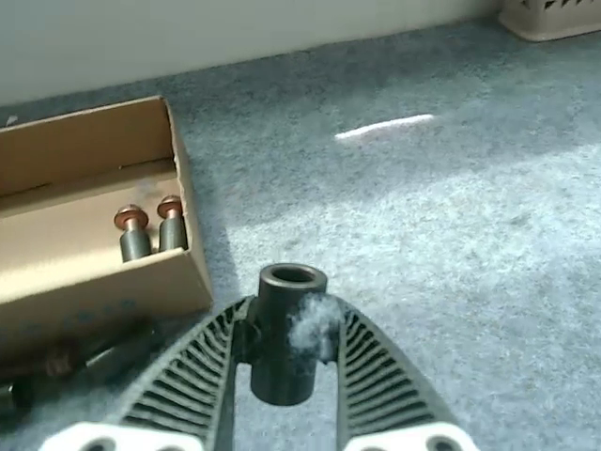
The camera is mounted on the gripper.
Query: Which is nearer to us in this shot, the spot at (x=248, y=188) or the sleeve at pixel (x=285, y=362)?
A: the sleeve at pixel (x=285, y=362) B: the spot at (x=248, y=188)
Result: A
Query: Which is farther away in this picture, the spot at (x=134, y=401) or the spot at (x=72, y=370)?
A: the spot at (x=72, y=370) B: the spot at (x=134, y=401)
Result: A
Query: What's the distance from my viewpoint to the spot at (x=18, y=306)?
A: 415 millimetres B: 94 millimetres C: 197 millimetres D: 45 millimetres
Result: C
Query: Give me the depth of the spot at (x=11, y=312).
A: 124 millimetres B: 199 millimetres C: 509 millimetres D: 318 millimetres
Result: B
